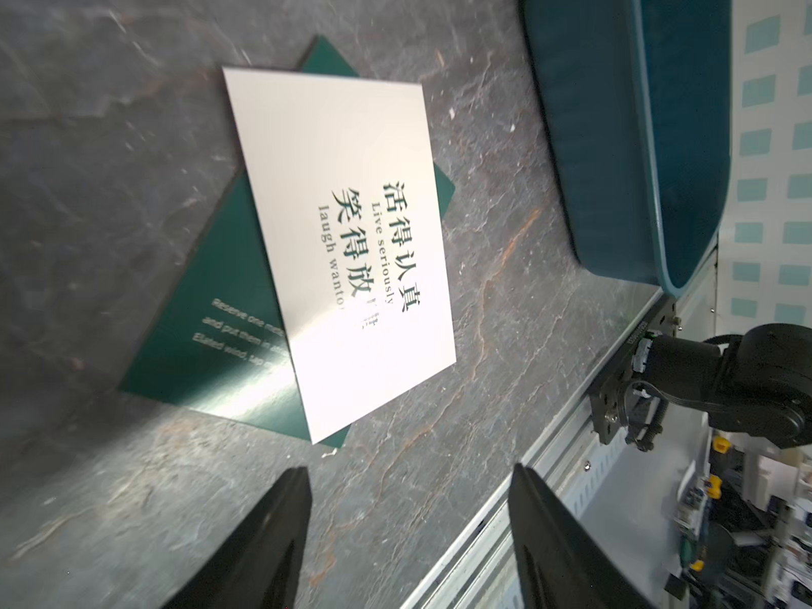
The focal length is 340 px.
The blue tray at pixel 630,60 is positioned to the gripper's right.
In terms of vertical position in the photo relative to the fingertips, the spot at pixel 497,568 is further down.
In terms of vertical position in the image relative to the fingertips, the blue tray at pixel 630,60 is further up.
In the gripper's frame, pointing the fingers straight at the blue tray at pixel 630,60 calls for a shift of 11.3 centimetres right and 11.0 centimetres up.
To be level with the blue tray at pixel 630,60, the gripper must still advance 14.1 centimetres.
